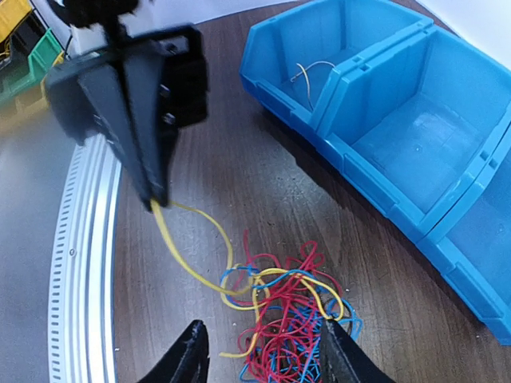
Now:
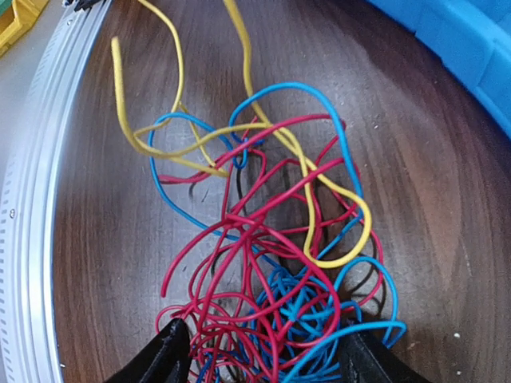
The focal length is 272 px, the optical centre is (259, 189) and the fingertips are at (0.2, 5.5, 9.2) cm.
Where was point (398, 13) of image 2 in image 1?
[306, 139]
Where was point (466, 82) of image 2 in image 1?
[339, 172]
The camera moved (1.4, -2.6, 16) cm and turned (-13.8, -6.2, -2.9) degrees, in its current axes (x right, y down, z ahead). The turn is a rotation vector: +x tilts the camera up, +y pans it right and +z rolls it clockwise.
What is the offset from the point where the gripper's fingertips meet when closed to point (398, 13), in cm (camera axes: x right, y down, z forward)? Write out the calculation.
Match in image 1: (306, 139)
Lens distortion: too large to triangulate
Depth by eye ≈ 11.5 cm
Right of the camera ≈ 7.7 cm
Down from the camera ≈ -9.8 cm
Offset = (right, down, depth) − fingertips = (7.7, -9.8, 11.5) − (0.2, 5.5, 9.2) = (7.5, -15.3, 2.3) cm
Between the fingers? no
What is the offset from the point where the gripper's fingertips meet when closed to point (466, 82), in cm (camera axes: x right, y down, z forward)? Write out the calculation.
Match in image 1: (339, 172)
Lens distortion: too large to triangulate
Depth by eye ≈ 10.2 cm
Right of the camera ≈ 10.5 cm
Down from the camera ≈ -5.4 cm
Offset = (right, down, depth) − fingertips = (10.5, -5.4, 10.2) − (0.2, 5.5, 9.2) = (10.3, -10.9, 1.0) cm
Between the fingers? no
